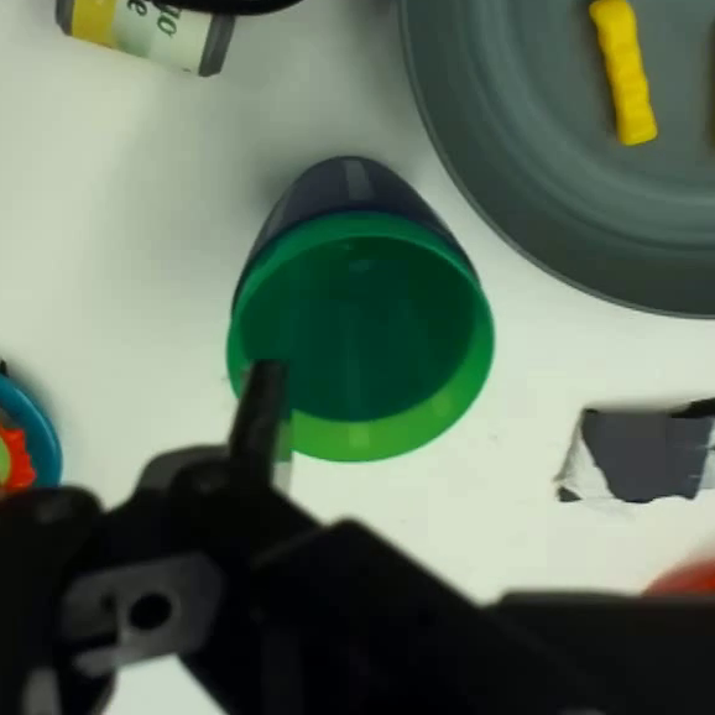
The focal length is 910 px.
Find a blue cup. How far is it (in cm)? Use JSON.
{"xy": [356, 183], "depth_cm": 29.9}
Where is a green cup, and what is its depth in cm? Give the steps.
Pixel: (360, 330)
Edges: (261, 231), (457, 419)
Size in pixels = sqrt((457 - 261)^2 + (419 - 231)^2) = 272 px
Physical size ≈ 9.0 cm
Distance from the camera = focal length * physical size / size in pixels = 910 * 9.0 / 272 = 30.1 cm
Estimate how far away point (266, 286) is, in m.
0.29
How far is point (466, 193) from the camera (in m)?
0.31
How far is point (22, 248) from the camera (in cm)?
35.3
